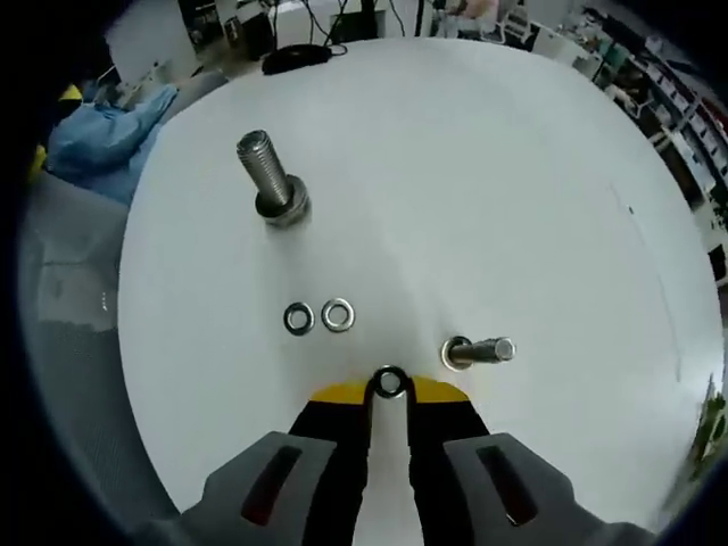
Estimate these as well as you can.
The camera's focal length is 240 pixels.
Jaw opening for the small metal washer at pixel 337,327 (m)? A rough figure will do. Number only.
0.02
